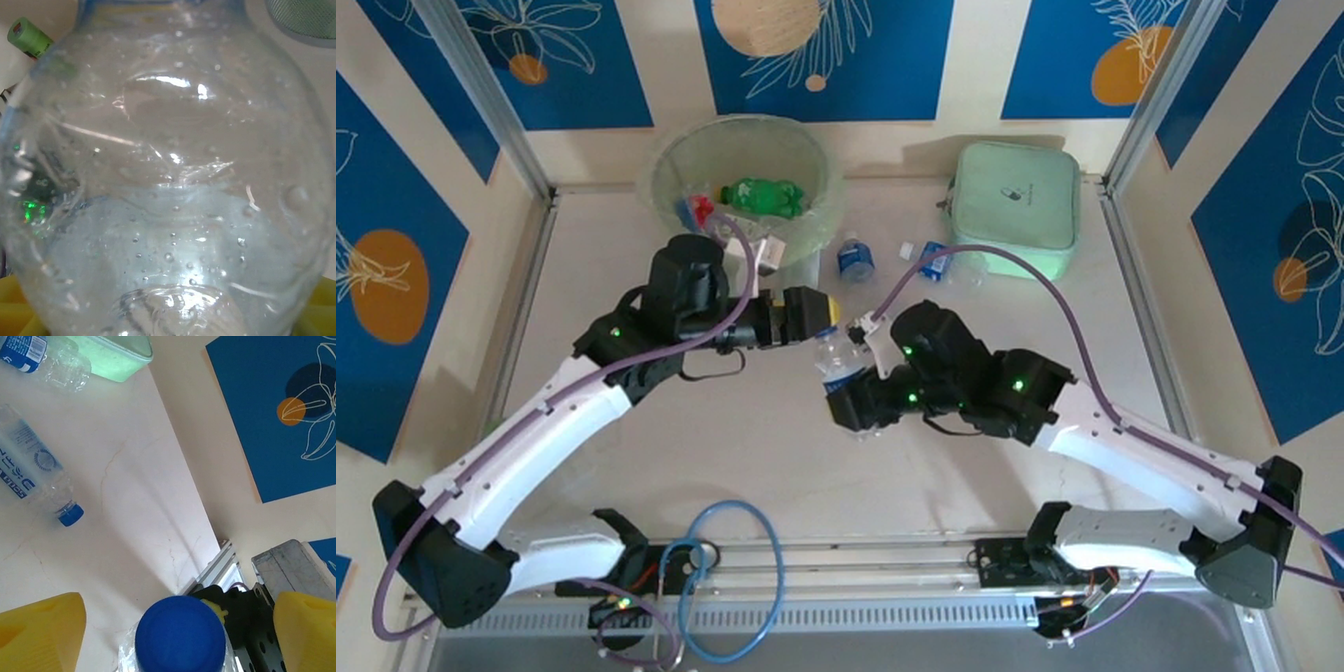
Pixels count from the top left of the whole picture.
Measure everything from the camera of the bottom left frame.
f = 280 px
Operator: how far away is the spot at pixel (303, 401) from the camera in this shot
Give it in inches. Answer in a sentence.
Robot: From the viewpoint of this photo, the spot at pixel (303, 401) is 23.3 inches away.
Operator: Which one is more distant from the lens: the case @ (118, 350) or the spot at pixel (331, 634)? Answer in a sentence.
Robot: In terms of distance to the camera, between the case @ (118, 350) and the spot at pixel (331, 634) the larger belongs to the case @ (118, 350).
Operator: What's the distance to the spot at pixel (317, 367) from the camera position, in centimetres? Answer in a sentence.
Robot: The distance from the camera to the spot at pixel (317, 367) is 56.0 centimetres.
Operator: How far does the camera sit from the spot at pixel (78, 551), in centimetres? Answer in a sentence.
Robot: Along the camera's viewing axis, the spot at pixel (78, 551) is 40.5 centimetres out.
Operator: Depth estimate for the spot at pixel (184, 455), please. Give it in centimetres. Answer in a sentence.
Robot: The depth of the spot at pixel (184, 455) is 78.3 centimetres.
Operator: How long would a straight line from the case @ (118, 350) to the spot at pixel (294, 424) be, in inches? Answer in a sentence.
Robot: The 3D distance between the case @ (118, 350) and the spot at pixel (294, 424) comes to 16.0 inches.
